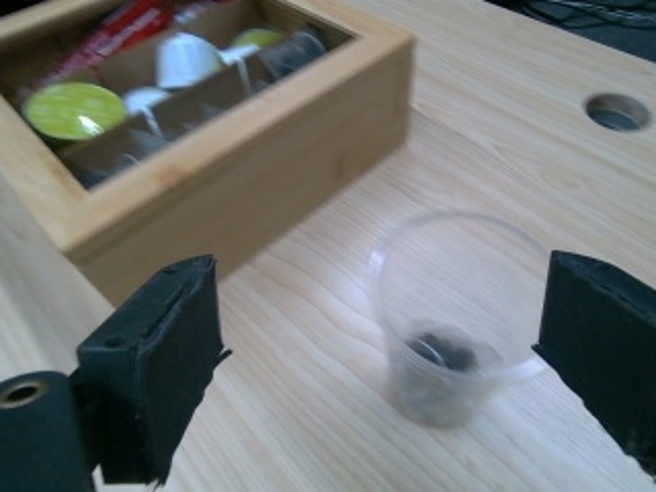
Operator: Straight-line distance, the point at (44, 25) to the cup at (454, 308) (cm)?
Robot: About 34.2 cm, straight-line.
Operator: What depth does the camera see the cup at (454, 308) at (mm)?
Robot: It's 204 mm away.
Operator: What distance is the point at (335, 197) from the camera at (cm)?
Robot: It's 31.2 cm away.
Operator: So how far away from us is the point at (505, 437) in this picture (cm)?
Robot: The camera is 21.2 cm from the point at (505, 437).
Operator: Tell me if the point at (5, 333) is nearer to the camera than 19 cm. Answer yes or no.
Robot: No
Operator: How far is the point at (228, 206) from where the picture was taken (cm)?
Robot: I'd estimate 24.4 cm.
